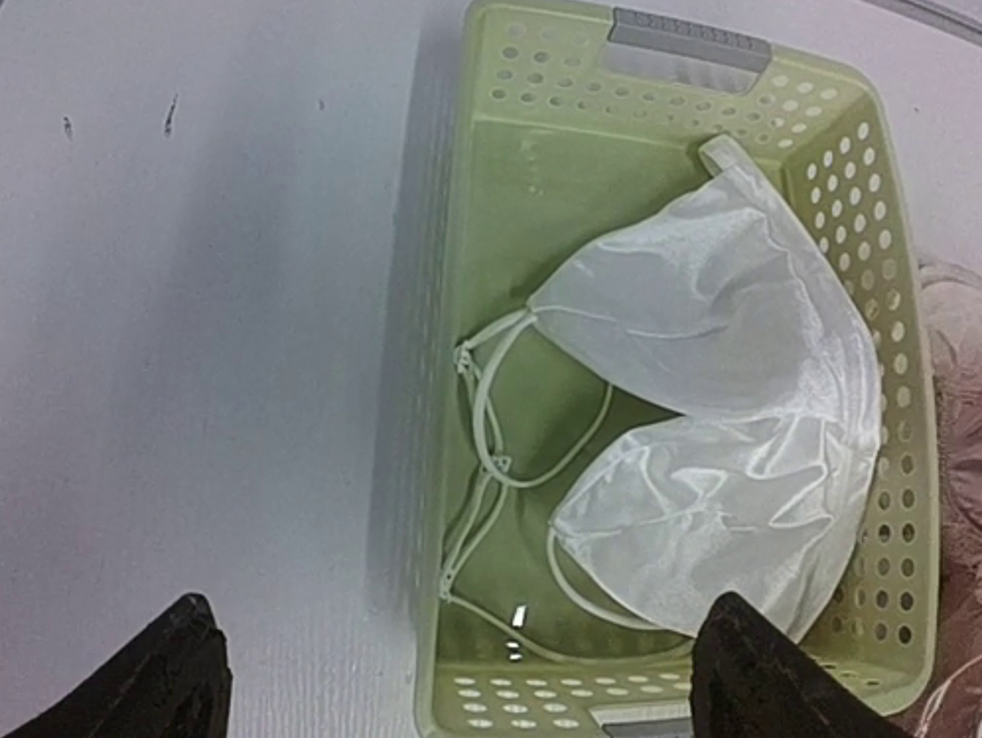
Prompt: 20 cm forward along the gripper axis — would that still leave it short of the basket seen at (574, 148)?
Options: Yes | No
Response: Yes

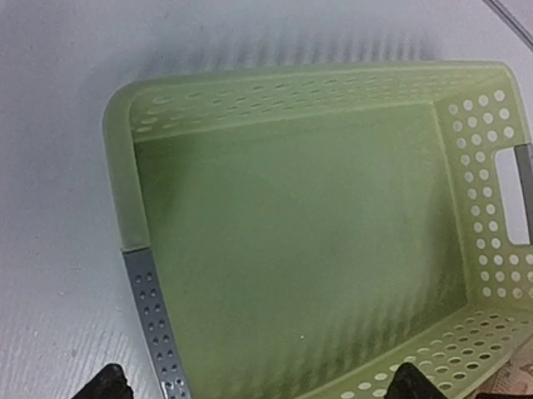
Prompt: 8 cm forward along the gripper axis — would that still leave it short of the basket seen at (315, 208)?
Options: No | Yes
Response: Yes

